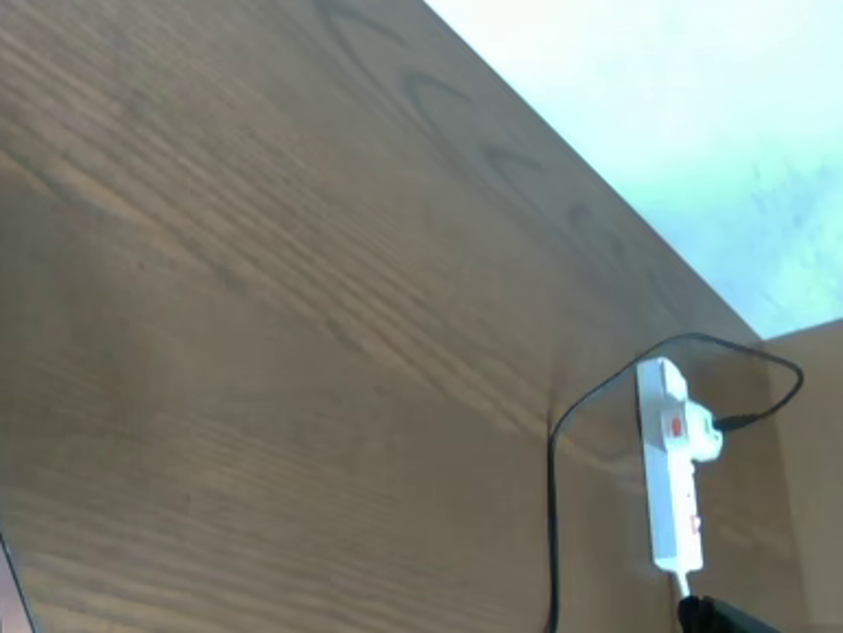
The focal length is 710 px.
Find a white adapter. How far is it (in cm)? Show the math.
Pixel: (684, 441)
Opposite edges: (674, 367), (693, 570)
Span in pixels = √((693 - 674)² + (570 - 367)²) = 204 px
Physical span ≈ 19.8 cm
Distance = focal length × physical span / span in pixels = 710 × 19.8 / 204 = 68.9 cm
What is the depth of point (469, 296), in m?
0.541
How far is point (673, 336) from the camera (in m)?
0.820
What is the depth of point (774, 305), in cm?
100.4
